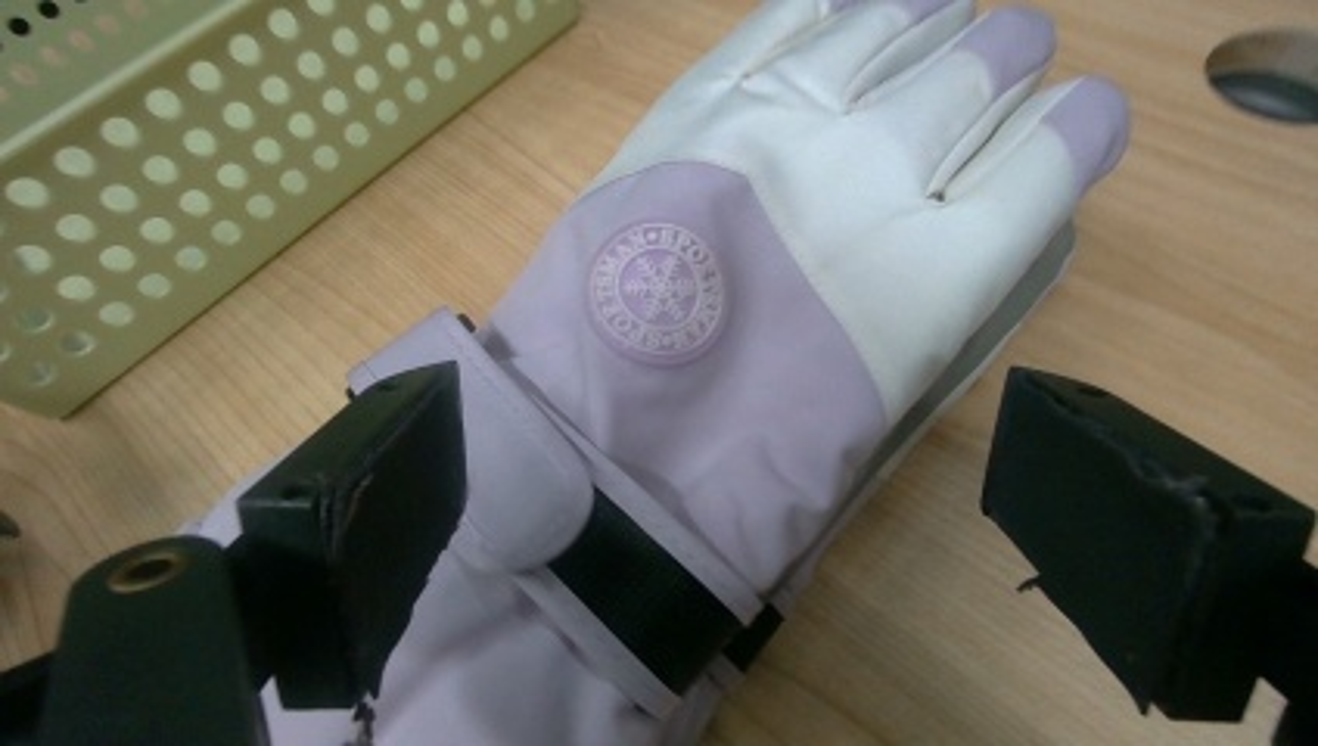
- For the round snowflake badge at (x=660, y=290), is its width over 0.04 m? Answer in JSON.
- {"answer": false}
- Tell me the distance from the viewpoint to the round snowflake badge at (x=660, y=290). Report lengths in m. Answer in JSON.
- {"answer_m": 0.129}
